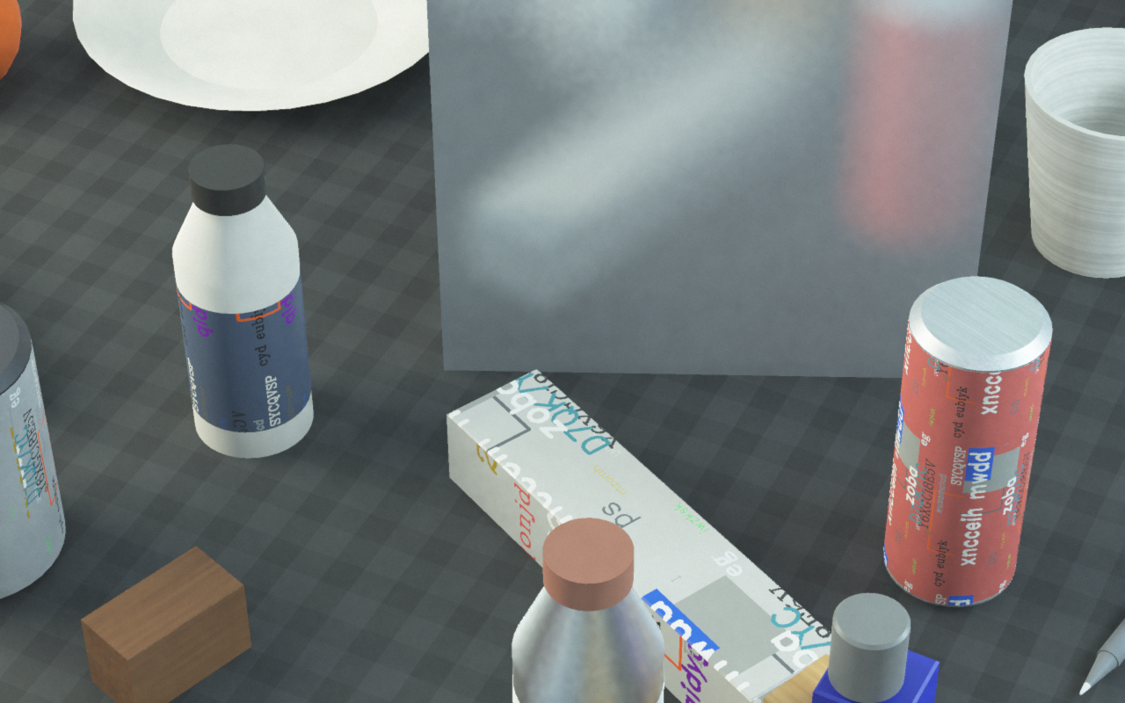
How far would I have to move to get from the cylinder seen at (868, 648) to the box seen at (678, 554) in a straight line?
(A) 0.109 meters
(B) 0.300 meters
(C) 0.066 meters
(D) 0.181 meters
D
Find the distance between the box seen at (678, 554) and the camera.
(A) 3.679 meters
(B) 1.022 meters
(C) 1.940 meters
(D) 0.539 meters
B
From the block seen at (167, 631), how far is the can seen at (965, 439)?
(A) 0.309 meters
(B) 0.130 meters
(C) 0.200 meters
A
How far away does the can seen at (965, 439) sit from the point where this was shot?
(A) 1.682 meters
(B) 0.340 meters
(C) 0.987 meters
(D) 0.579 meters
C
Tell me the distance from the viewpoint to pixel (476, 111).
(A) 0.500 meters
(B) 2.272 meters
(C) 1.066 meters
C
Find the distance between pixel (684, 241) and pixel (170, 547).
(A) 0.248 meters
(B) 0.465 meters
A
